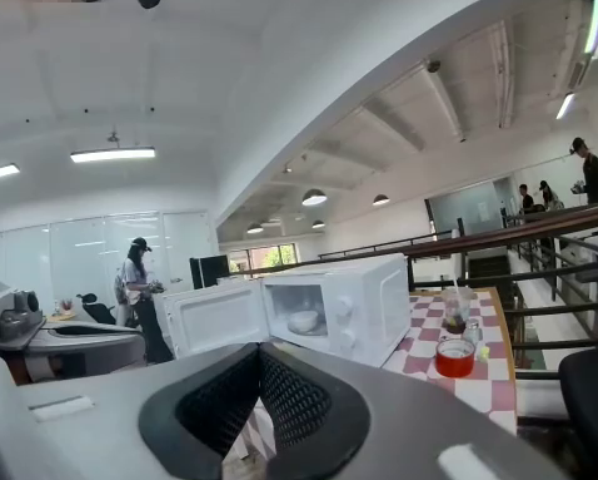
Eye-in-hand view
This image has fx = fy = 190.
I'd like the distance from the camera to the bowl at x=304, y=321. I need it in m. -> 0.586m
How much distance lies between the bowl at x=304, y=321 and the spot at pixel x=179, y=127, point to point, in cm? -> 340.7cm
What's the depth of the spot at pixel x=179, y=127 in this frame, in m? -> 2.439m
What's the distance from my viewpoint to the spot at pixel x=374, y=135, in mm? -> 4447mm
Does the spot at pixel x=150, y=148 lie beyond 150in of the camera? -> No
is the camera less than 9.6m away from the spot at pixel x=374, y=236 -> Yes
